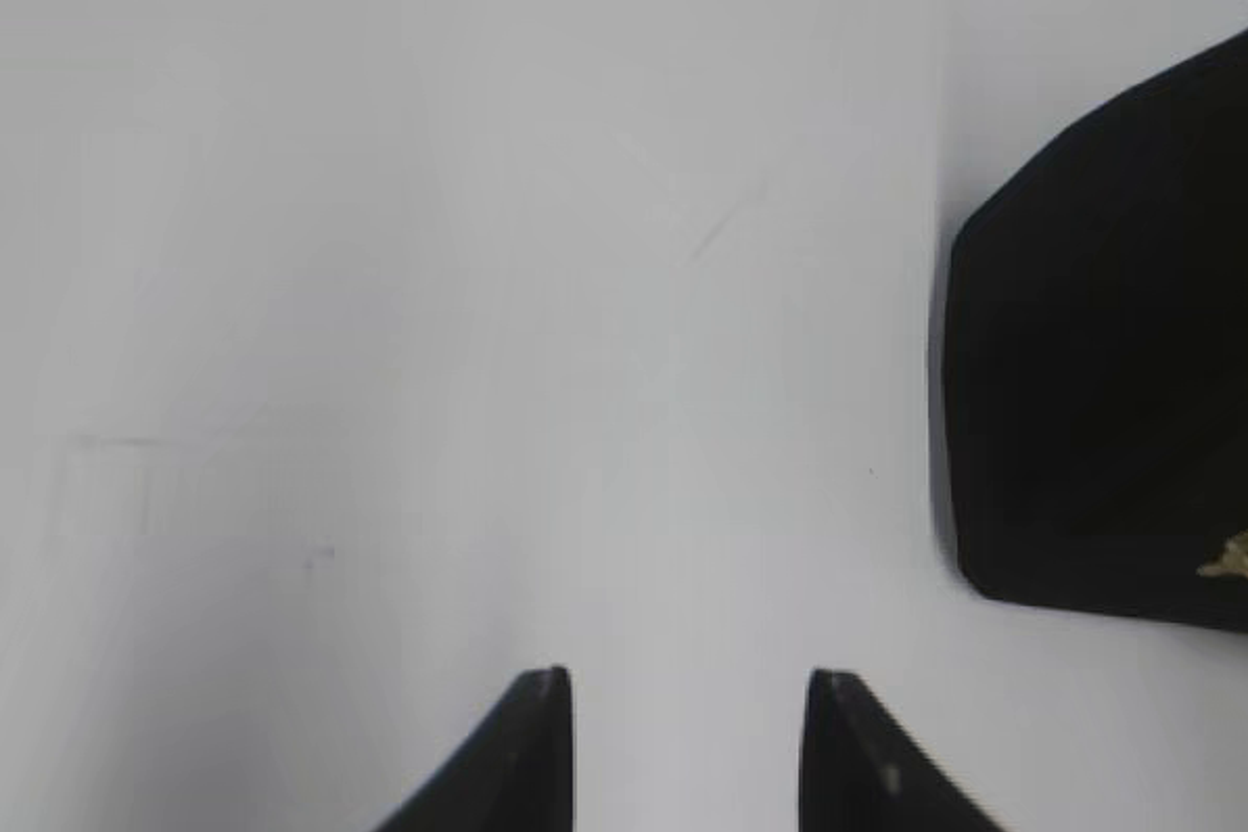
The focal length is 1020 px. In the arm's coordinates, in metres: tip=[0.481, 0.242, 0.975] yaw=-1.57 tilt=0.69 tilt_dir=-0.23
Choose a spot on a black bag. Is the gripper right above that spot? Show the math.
Black bag: at (1152, 356)
Where the gripper would land: (567, 781)
Gap right in the picture ≈ 0.136 m
Gap up in the picture ≈ 0.103 m
Picture right, in the arm's axes = (cos(yaw), sin(yaw)) = (cos(-1.57), sin(-1.57)) = (0.001, -1.000)
Picture up, in the arm's axes = (-sin(yaw), cos(yaw)) = (1.000, 0.001)
Move = gap right × picture right + gap up × picture up = 0.136 × (0.001, -1.000) + 0.103 × (1.000, 0.001) = (0.103, -0.136) m
Target = tip + move = (0.481, 0.242) + (0.103, -0.136) = (0.584, 0.106) m
Distance to move = √(0.103² + (-0.136)²) = 0.171 m
Lined up (within 0.02 m)? 0.171 ≥ 0.02, so no
